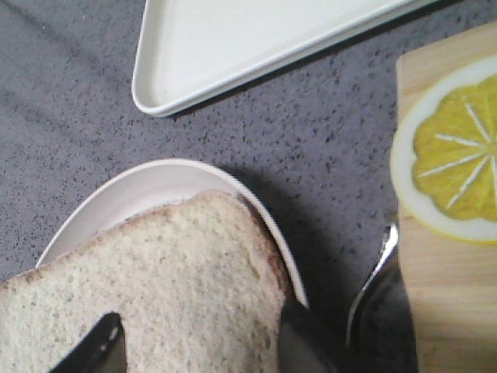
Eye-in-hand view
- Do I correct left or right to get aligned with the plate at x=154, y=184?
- Left
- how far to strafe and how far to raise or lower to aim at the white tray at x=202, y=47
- Left: 0.0 in, up: 2.6 in
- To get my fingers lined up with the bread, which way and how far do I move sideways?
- Left: 0.2 in
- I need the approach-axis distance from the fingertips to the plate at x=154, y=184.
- 4.9 in
